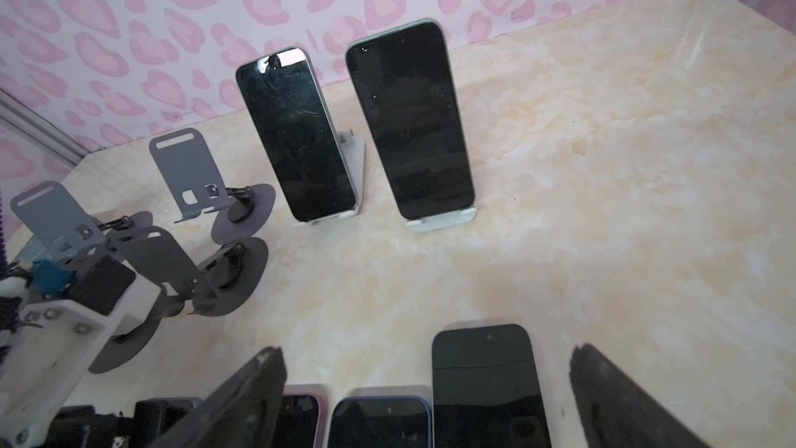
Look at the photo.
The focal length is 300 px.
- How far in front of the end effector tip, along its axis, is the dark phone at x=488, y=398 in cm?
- 5.5 centimeters
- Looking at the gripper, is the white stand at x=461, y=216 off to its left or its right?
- right
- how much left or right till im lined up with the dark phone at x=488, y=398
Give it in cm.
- right: 4.0 centimeters
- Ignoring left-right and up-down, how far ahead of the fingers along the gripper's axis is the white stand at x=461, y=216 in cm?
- 17.5 centimeters
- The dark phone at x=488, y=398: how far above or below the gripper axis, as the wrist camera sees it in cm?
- down: 10.7 centimeters
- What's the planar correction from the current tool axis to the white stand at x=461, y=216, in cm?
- right: 3.2 centimeters; down: 5.3 centimeters
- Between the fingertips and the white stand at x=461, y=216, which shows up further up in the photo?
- the white stand at x=461, y=216
